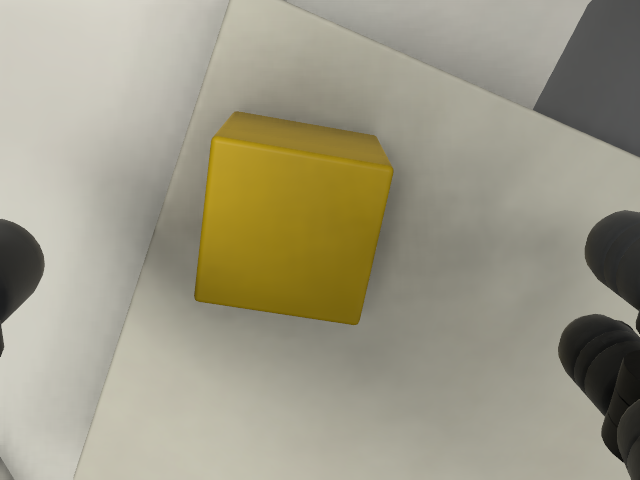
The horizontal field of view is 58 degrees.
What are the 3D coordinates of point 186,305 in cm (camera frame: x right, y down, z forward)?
(-6.1, 3.0, 26.5)

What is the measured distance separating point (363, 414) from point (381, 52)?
0.17 m

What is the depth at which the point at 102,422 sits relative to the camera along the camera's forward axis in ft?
0.94

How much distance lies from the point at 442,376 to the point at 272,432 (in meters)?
0.09

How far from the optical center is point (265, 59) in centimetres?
22.6

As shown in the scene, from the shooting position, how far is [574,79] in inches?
10.22

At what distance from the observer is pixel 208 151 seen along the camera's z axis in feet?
0.79

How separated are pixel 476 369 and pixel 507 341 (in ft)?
0.07

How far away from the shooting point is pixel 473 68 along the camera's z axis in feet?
0.84

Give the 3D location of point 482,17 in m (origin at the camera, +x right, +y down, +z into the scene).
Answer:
(0.070, -0.096, 0.250)

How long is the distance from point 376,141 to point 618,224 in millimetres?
102

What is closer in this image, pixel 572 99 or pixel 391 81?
pixel 391 81

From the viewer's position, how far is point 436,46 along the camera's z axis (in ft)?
0.83

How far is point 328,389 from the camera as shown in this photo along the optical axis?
282 mm

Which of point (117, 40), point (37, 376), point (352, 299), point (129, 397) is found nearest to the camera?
point (352, 299)

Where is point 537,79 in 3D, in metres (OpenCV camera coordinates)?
(0.098, -0.072, 0.259)

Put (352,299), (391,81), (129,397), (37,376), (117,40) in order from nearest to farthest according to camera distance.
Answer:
(352,299) → (391,81) → (117,40) → (129,397) → (37,376)

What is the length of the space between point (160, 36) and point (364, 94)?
9.5cm

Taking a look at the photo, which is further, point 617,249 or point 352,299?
point 352,299

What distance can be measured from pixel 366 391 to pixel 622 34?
20.0 cm

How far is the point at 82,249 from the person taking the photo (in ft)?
0.94

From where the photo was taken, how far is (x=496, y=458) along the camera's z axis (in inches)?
11.77

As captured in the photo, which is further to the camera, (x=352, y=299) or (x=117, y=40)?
(x=117, y=40)
